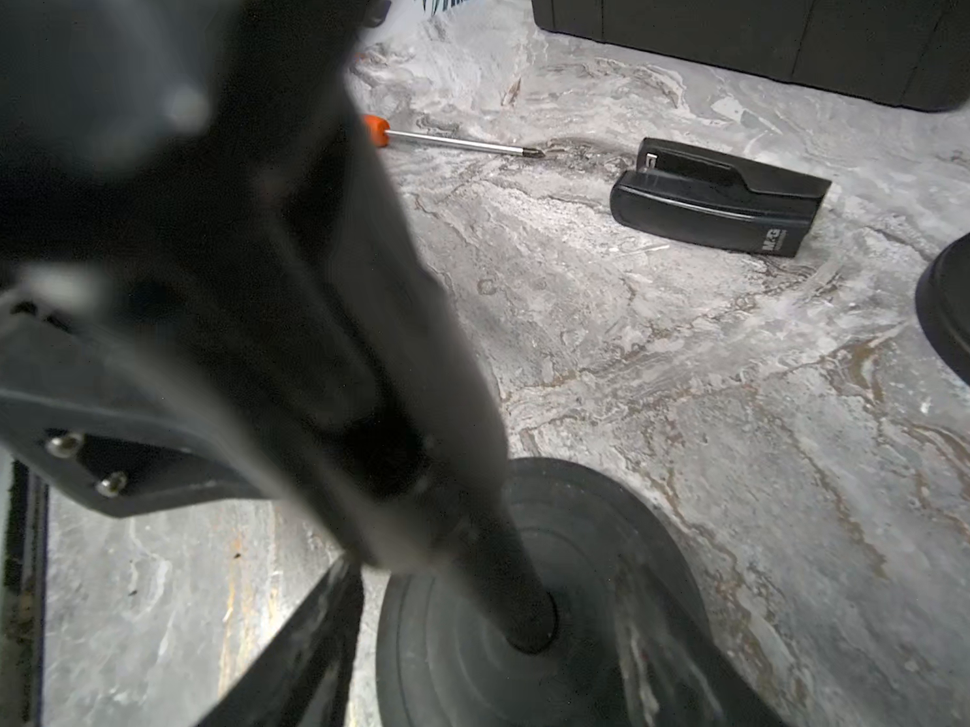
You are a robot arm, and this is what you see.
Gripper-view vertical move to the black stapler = Up
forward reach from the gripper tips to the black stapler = 18cm
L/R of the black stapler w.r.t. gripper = Right
